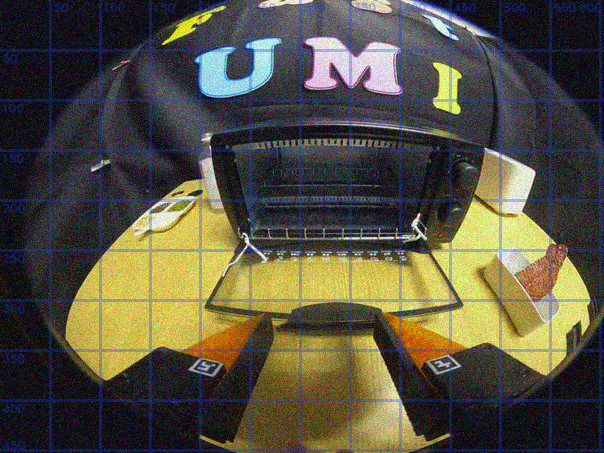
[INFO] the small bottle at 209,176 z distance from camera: 38 cm
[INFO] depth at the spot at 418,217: 24 cm
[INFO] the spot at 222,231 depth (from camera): 38 cm
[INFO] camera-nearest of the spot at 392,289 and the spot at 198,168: The spot at 392,289
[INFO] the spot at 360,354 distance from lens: 16 cm
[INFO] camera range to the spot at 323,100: 57 cm
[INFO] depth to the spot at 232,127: 62 cm
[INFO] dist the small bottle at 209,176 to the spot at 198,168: 40 cm
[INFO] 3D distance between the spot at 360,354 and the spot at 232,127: 77 cm
